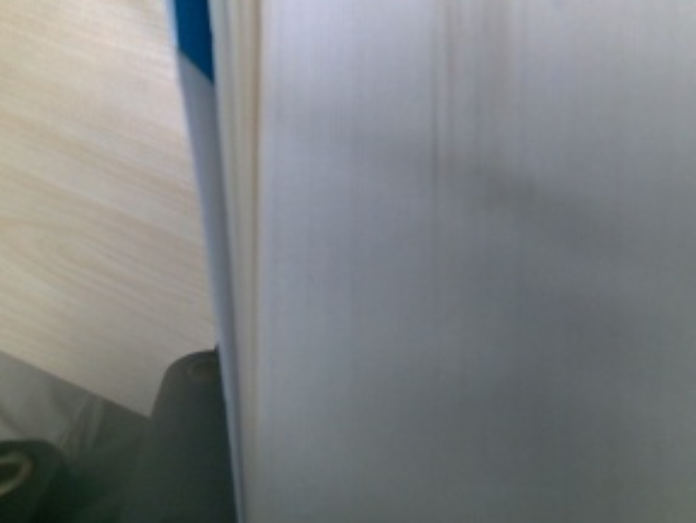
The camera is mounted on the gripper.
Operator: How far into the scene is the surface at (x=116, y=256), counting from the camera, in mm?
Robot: Looks like 314 mm.
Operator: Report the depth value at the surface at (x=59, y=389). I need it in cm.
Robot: It's about 40.5 cm away.
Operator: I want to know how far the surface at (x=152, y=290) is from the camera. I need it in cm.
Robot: It's about 31.3 cm away.
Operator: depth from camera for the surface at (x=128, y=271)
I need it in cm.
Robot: 31.4 cm or so.
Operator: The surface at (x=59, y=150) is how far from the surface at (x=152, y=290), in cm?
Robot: Close to 10.3 cm.
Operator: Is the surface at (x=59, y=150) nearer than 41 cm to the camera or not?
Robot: Yes.
